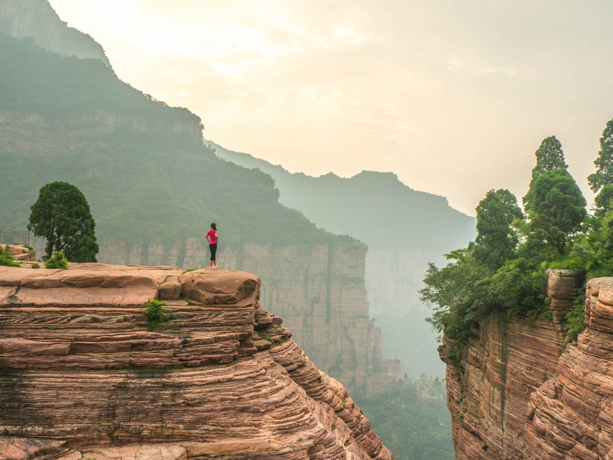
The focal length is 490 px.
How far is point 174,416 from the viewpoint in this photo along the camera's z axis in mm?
13144

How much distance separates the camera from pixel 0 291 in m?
14.1

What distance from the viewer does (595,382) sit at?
18202mm

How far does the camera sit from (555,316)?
78.8ft

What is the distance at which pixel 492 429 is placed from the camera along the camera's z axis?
28.0 meters

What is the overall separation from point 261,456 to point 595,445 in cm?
1248

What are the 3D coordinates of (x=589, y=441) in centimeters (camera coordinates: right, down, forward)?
(1020, 765, 1792)

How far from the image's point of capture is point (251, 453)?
1274 centimetres

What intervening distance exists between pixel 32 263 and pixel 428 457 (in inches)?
2578

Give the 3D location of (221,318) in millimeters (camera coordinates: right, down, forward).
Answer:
(-2682, 2783, 15273)

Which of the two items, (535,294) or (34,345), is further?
(535,294)

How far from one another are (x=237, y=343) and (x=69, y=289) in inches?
213

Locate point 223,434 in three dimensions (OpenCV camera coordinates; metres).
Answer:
(-2.24, 5.50, 13.07)

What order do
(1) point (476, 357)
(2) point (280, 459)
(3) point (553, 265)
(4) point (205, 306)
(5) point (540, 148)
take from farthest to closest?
(5) point (540, 148) → (1) point (476, 357) → (3) point (553, 265) → (4) point (205, 306) → (2) point (280, 459)

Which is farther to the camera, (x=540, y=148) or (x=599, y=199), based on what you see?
(x=540, y=148)

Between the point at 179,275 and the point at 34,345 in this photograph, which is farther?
the point at 179,275

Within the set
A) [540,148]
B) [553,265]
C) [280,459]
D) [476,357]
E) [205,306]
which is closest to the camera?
[280,459]

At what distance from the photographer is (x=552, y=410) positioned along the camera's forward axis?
2033 cm

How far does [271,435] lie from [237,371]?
215cm

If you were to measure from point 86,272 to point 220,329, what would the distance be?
16.0 feet

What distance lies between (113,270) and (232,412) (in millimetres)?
7355

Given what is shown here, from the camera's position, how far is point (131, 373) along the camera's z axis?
13.4 metres

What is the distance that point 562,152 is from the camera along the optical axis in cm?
3887
